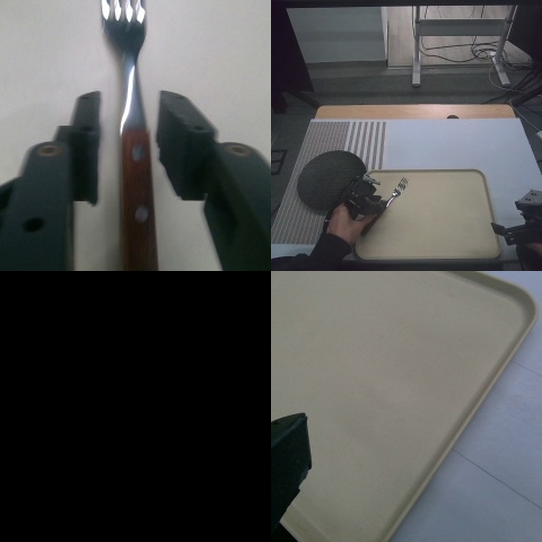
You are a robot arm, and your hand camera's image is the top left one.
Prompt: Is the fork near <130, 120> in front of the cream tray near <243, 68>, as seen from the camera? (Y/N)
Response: Y

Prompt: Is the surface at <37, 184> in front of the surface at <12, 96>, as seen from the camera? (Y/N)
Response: Y

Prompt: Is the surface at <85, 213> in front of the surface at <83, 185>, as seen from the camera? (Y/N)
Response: N

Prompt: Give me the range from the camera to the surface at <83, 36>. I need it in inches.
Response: 5.1 in

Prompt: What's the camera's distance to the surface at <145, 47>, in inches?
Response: 5.4 in

